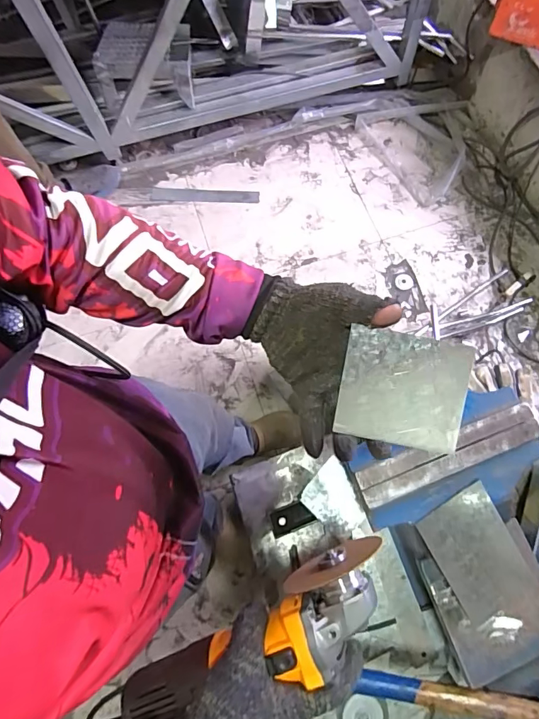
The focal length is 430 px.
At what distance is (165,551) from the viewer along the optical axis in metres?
0.472

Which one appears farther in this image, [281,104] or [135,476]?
[281,104]

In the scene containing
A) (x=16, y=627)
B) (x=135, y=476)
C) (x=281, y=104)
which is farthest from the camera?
(x=281, y=104)

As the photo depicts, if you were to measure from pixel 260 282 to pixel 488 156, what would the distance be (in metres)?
1.593

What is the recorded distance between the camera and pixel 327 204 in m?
1.550

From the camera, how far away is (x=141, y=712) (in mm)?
452

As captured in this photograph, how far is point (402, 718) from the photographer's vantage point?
70.4 cm

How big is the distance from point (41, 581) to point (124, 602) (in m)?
0.112

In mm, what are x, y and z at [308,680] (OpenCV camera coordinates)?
(38, 276, 405)

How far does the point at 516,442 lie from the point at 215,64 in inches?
66.08

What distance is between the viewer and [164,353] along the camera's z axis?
1439mm

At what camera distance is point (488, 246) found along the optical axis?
4.736ft

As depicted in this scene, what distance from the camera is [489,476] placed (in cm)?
53.6

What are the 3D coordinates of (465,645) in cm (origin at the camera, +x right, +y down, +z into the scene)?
(24.8, 35.2, 55.0)

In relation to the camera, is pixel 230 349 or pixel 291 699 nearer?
pixel 291 699

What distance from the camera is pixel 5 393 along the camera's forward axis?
305mm

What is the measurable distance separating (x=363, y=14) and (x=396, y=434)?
1.492m

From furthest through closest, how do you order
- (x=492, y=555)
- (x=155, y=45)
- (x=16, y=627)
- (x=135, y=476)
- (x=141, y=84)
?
(x=141, y=84) → (x=155, y=45) → (x=492, y=555) → (x=135, y=476) → (x=16, y=627)

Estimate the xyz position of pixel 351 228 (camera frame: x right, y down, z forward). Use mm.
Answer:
(301, -486, 1498)

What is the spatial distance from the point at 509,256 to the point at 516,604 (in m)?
1.275

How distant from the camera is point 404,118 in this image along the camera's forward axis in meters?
1.579

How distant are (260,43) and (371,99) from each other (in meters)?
0.466

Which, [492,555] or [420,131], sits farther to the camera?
[420,131]
